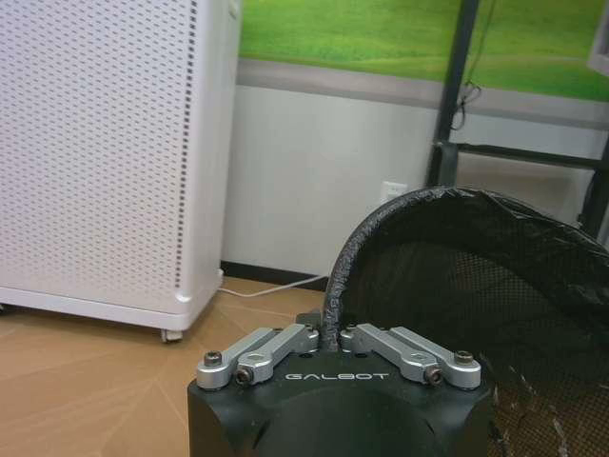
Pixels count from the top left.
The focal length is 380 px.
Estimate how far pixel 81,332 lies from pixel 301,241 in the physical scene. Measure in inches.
28.7 inches.
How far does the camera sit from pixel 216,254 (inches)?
42.4 inches.
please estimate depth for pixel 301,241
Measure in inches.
53.7 inches.
